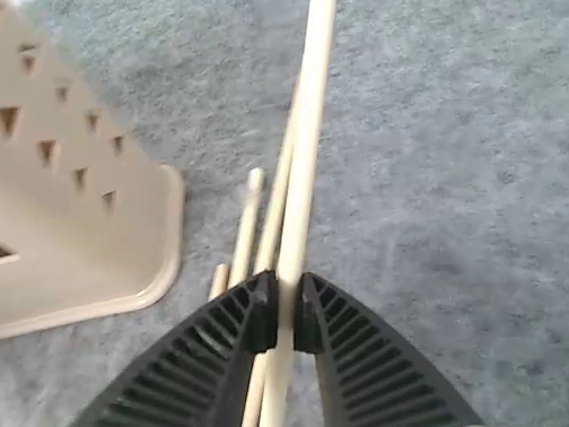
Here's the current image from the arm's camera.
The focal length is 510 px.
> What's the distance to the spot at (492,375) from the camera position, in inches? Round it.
~6 inches
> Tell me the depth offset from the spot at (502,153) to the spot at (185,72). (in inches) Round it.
~4 inches
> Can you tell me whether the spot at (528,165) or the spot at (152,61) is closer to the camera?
The spot at (528,165)
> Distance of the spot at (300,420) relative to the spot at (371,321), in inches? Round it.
~4 inches
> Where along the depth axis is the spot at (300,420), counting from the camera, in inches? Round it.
~7 inches
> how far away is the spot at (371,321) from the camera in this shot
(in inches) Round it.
~4 inches
